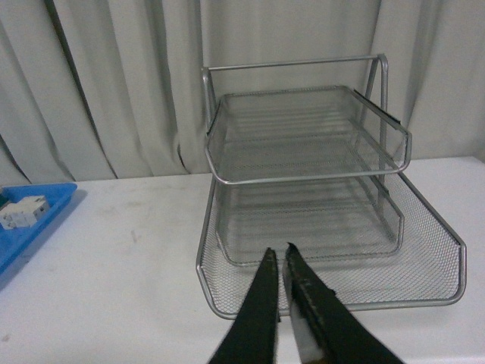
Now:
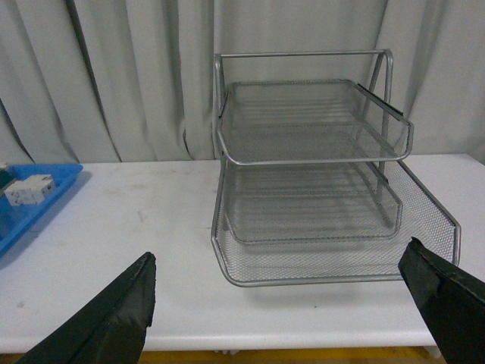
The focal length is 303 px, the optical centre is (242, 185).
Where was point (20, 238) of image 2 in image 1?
[11, 264]
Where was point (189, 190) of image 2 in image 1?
[185, 206]
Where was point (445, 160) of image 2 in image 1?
[450, 164]
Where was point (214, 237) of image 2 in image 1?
[199, 266]
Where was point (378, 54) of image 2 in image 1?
[372, 59]
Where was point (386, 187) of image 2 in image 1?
[388, 199]
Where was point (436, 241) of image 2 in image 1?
[441, 261]
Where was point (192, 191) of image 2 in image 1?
[187, 207]
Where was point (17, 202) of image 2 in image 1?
[10, 225]
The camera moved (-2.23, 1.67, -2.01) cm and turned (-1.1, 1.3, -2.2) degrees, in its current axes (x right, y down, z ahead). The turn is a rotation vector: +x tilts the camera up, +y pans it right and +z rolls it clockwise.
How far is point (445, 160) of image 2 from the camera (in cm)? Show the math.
Same point in image 1: (450, 164)
Lens distortion: small
Without the rotation = (450, 164) rotated by (1.1, -1.3, 2.2) degrees = (441, 166)
Shift in y = 166 - 160 = 6 px, too small to triangulate
Depth ~ 71.3 cm
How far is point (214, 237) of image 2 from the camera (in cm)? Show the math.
Same point in image 1: (199, 266)
Lens distortion: small
Without the rotation = (199, 266) rotated by (1.1, -1.3, 2.2) degrees = (189, 258)
Shift in x = 189 - 214 = -25 px
Pixels from centre = 189 - 242 = -53 px
Depth = (focal length * move right - pixels from centre * move ahead) / shift = (303 * (-2.23) - (-53) * (-2.01)) / (-25) = (-675.69 - 106.53) / (-25) = -782.22 / (-25) = 31.3 cm
